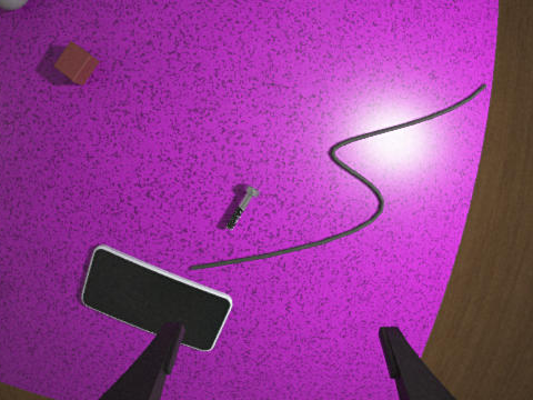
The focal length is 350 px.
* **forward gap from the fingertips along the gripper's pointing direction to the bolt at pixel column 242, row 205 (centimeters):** 18.2
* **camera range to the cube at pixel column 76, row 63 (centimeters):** 24.7
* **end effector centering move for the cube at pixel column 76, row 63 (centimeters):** 17.6 to the left, then 10.8 up
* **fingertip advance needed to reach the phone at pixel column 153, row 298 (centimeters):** 14.8
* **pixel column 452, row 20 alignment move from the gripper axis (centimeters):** 18.7 to the right, then 15.3 up
